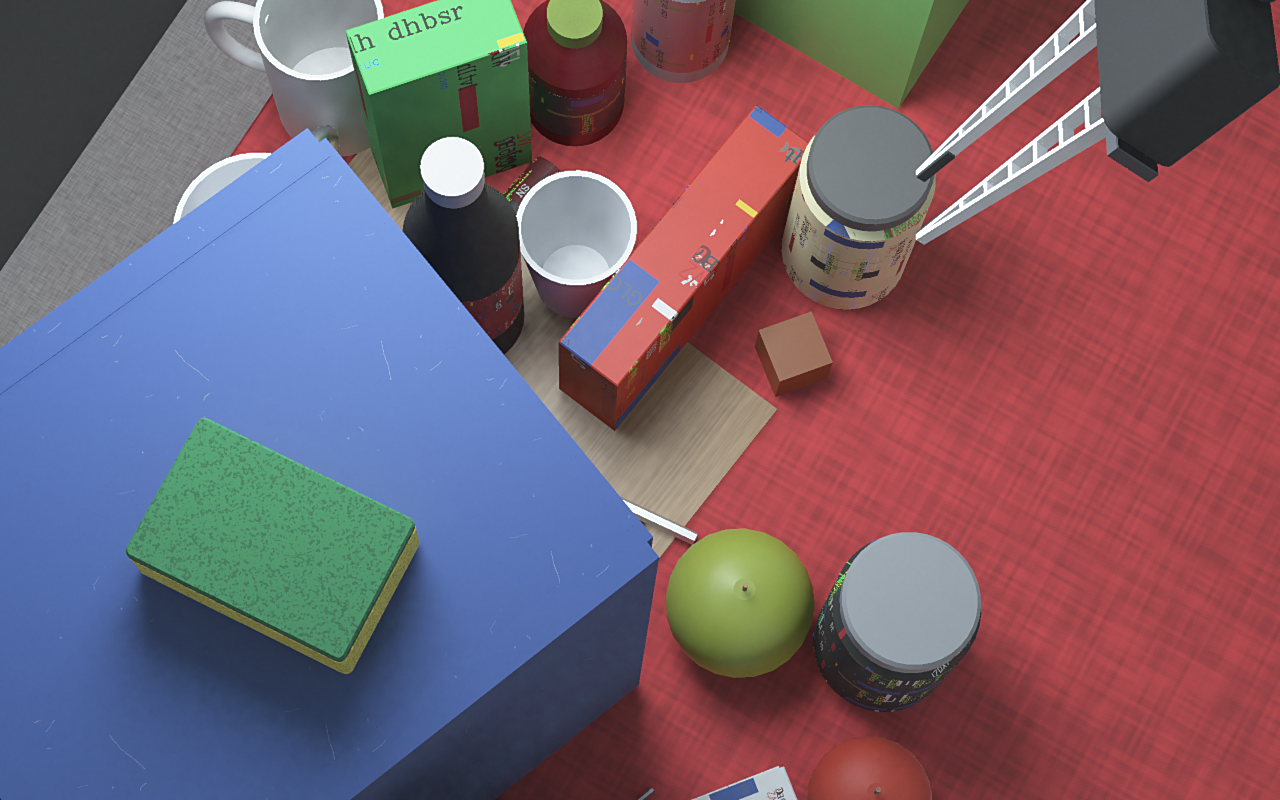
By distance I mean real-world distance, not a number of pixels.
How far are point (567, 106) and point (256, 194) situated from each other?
0.341m

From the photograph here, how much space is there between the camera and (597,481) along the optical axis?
1.019 metres

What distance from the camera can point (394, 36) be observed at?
124.7cm

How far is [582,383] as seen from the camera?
4.346 ft

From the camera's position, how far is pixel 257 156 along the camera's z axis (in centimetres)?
132.4

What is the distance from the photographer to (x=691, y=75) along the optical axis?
4.655ft

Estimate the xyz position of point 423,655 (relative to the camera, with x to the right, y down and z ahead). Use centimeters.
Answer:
(-8.9, 10.5, 99.7)

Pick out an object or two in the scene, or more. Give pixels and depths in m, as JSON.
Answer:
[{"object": "sponge", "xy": [274, 545], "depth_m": 0.971}, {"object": "box", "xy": [681, 269], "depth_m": 1.297}]

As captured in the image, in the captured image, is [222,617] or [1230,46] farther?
[222,617]

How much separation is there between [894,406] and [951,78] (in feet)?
0.672

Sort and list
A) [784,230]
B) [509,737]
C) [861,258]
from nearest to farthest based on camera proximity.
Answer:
[509,737] → [861,258] → [784,230]

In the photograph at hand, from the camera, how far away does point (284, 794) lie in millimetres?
980

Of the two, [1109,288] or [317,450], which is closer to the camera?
[317,450]

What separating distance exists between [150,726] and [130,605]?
5.1 centimetres

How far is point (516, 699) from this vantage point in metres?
1.065

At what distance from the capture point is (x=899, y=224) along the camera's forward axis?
1269 millimetres

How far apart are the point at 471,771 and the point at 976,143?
50.4 centimetres

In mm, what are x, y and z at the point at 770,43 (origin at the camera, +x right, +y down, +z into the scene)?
(77, -210, 1436)
